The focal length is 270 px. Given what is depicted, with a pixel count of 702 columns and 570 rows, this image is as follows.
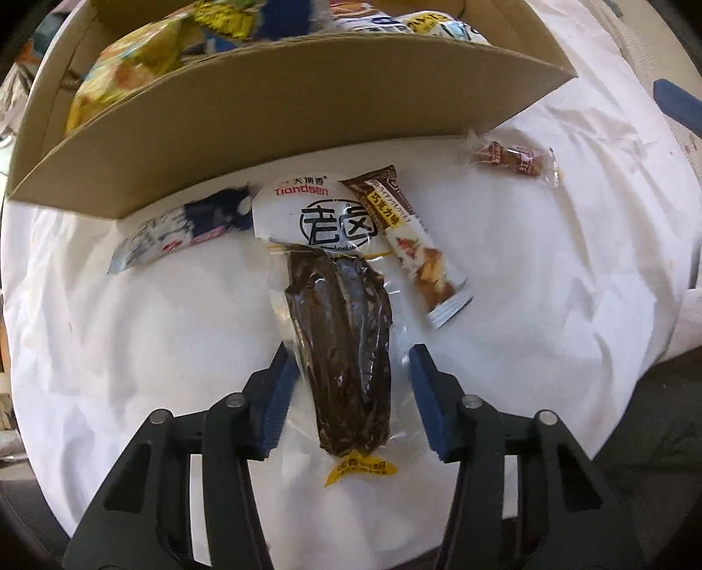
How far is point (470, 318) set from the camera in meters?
0.124

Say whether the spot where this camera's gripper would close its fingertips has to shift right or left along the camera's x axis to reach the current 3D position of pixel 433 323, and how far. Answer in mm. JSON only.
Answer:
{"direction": "right", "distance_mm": 38}

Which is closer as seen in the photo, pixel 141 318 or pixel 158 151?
pixel 158 151

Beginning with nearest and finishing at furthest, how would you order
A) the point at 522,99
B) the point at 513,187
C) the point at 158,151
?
the point at 158,151 < the point at 522,99 < the point at 513,187

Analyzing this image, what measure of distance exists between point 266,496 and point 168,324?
10.4cm

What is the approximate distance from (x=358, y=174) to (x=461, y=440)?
0.420ft

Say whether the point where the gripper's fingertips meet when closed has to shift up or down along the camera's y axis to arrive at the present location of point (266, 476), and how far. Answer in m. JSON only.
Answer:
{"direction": "down", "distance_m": 0.063}

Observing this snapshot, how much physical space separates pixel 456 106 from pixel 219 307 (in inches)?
6.28

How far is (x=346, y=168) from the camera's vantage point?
13.6 cm

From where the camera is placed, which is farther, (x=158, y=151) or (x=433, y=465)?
(x=433, y=465)

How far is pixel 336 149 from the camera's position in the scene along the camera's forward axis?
5.43 inches

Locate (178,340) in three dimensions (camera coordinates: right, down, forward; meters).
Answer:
(-0.089, 0.031, 0.116)

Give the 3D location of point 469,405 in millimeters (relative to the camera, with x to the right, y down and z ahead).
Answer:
(36, 38, 71)

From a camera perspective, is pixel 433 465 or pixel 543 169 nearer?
pixel 433 465

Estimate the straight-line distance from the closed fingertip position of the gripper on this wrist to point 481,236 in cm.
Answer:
9.1

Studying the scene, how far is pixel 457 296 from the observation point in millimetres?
125

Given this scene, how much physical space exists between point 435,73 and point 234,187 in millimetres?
113

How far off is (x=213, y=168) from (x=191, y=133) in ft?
0.135

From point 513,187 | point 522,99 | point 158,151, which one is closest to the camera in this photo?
point 158,151

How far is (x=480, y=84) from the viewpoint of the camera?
0.293 feet

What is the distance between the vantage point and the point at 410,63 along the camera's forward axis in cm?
7.3

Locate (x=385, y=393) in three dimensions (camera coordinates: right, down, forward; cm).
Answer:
(1.3, 4.5, 10.0)

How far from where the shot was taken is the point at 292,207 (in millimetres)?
117

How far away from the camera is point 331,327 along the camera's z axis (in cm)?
9.3

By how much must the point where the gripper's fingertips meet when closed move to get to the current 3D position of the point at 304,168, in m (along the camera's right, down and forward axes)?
(-0.026, -0.095, 0.004)

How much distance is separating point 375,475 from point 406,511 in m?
0.032

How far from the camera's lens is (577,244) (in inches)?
5.27
